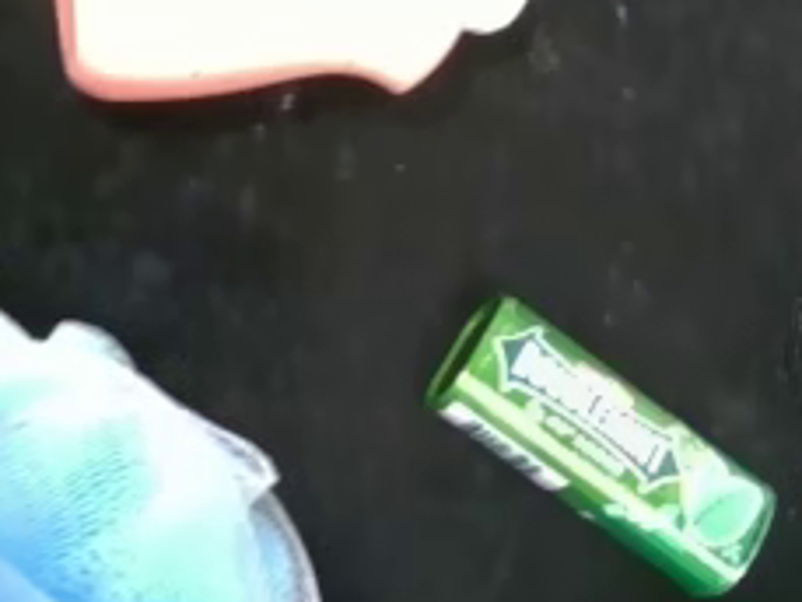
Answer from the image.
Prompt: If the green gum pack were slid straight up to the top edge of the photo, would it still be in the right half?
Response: yes

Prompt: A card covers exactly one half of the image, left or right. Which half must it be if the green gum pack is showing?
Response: left

